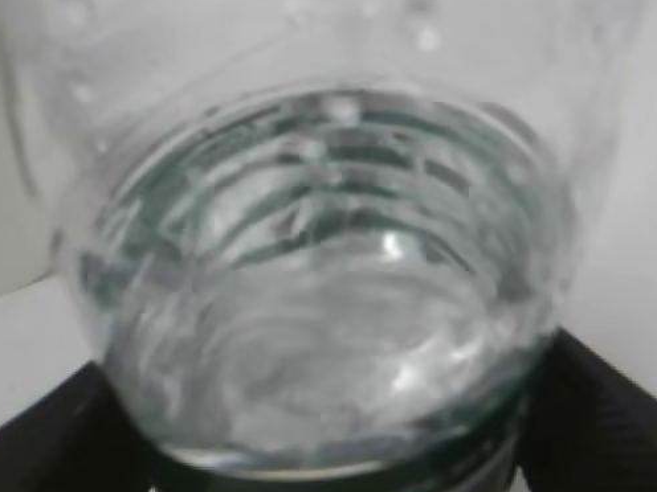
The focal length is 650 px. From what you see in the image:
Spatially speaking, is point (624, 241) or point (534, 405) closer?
point (534, 405)

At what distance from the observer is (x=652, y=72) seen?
11.78 inches

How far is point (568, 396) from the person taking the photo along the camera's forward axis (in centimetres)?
9.4

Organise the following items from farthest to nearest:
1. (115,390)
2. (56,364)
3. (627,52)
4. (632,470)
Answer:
(627,52) > (56,364) > (115,390) > (632,470)

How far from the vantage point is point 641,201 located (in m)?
0.228

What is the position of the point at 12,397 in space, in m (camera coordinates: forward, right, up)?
(0.181, -0.086, -0.041)

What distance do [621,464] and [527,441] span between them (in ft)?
0.112

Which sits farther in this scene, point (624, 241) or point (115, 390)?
point (624, 241)

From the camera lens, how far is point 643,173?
0.240m

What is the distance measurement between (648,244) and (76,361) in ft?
0.593

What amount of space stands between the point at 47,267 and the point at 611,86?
246 mm

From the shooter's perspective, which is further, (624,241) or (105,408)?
(624,241)

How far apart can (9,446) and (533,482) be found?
0.080 m

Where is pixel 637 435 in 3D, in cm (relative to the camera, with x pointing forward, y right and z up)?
(7.9, 3.8, -2.3)

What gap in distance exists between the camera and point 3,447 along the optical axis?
0.266ft

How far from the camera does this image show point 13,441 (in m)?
0.082

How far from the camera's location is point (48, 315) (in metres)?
0.205

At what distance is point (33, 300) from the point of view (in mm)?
210

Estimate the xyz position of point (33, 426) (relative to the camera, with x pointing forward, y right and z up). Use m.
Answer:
(0.085, -0.038, -0.023)

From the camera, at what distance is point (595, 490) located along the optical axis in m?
0.087

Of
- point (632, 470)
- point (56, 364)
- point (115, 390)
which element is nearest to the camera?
point (632, 470)

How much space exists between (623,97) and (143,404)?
25.4 centimetres

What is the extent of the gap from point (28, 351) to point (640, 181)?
21.3 centimetres
